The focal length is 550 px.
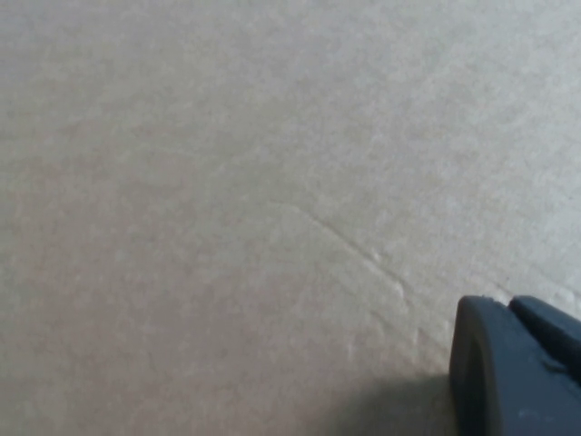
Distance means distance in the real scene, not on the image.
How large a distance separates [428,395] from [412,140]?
0.086 m

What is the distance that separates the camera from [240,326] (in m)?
0.137

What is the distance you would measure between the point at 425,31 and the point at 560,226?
0.099 m

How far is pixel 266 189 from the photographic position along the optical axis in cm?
16.4

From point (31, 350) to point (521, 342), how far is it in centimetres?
10.7

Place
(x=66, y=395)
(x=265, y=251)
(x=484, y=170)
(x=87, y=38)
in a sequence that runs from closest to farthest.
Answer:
(x=66, y=395), (x=265, y=251), (x=484, y=170), (x=87, y=38)

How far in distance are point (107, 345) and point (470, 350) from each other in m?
0.082

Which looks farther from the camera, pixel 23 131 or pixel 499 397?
pixel 23 131

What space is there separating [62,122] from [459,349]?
0.138 metres

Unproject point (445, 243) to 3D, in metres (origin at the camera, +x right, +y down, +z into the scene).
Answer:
(0.045, 0.005, 0.156)

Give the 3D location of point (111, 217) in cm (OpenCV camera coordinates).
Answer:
(-4.9, -0.2, 15.5)

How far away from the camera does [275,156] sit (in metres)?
0.173

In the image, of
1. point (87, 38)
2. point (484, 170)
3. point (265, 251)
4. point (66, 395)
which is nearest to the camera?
point (66, 395)

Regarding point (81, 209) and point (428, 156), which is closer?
point (81, 209)

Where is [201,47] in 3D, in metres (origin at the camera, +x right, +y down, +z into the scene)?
(-0.031, -0.066, 0.205)

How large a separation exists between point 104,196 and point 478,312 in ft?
0.351

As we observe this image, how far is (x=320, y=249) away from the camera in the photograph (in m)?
0.152

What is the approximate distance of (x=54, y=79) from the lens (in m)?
0.190

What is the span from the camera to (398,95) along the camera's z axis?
19.4 cm

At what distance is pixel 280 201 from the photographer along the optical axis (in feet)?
0.531

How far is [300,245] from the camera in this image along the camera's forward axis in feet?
0.500

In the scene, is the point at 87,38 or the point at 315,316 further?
the point at 87,38

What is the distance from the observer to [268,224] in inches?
6.15
